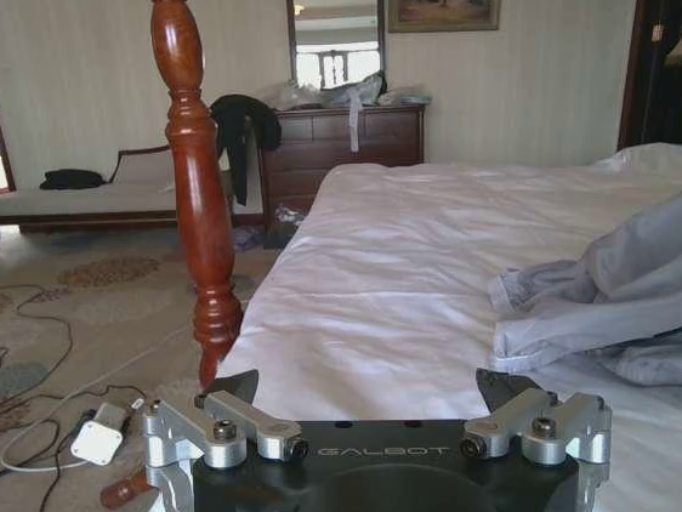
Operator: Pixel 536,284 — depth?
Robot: approximately 507 millimeters
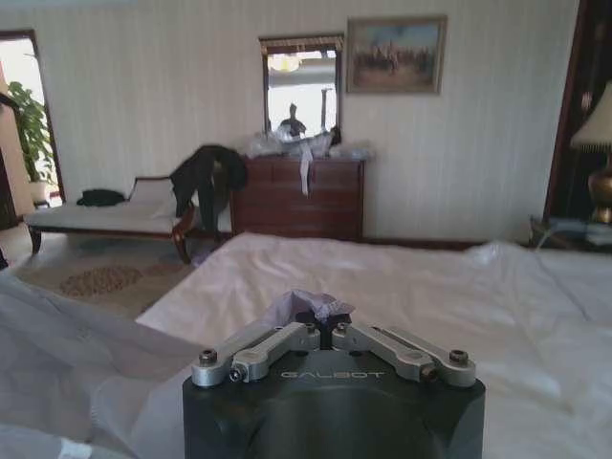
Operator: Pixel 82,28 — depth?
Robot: approximately 3665 millimeters
